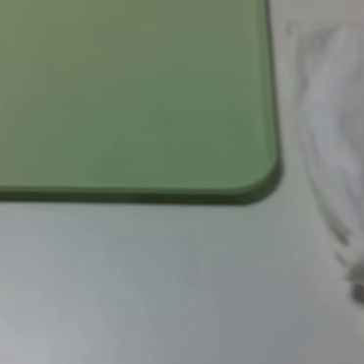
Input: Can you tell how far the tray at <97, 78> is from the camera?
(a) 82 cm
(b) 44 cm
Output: (b) 44 cm
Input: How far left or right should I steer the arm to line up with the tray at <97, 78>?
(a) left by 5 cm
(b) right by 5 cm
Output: (a) left by 5 cm
